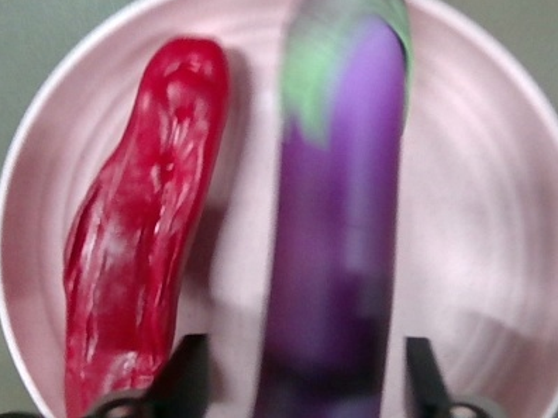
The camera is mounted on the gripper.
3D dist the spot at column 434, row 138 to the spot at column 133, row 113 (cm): 9.9
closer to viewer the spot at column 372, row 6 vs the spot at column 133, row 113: spot at column 372, row 6
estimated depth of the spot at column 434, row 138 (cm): 18.4
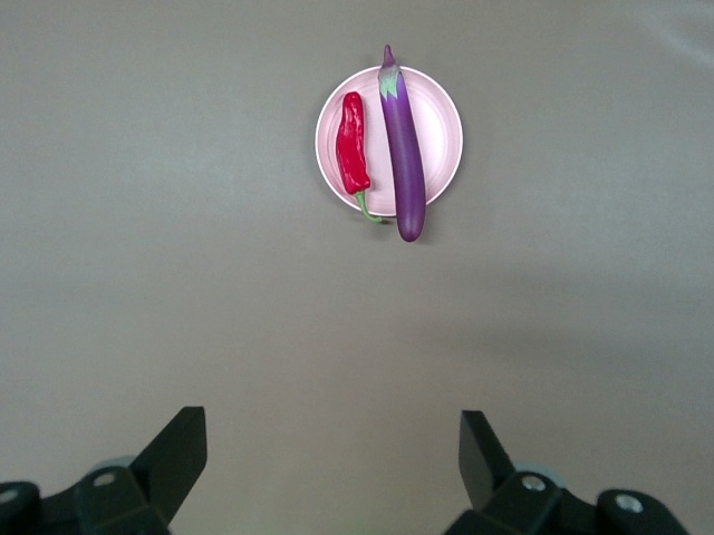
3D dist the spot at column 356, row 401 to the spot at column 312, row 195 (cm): 31.3
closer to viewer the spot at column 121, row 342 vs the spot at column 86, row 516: spot at column 86, row 516
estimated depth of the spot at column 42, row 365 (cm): 66.5
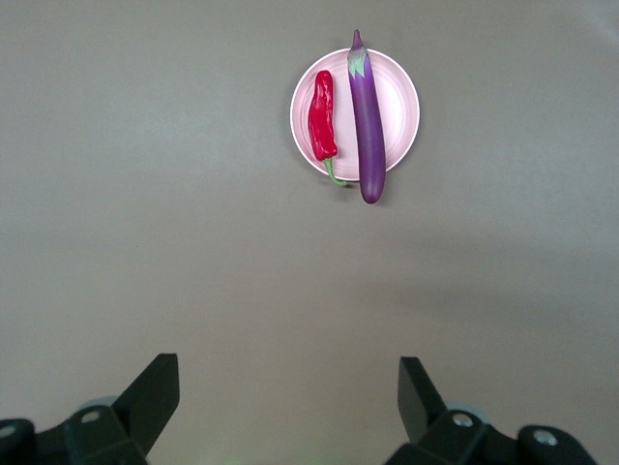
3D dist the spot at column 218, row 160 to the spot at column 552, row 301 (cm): 60.8
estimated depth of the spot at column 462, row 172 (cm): 60.6
